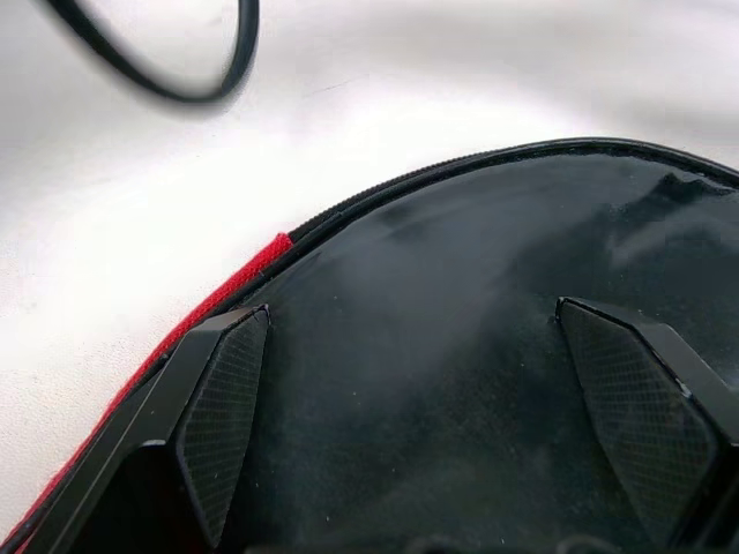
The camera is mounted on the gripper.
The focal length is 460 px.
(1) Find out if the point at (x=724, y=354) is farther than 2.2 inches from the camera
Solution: yes
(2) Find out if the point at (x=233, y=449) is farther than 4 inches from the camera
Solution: no
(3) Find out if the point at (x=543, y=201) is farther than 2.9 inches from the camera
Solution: yes
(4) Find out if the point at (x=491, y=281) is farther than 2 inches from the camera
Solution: yes
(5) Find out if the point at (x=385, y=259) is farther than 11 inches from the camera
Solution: no
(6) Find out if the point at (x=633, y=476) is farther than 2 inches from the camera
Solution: yes
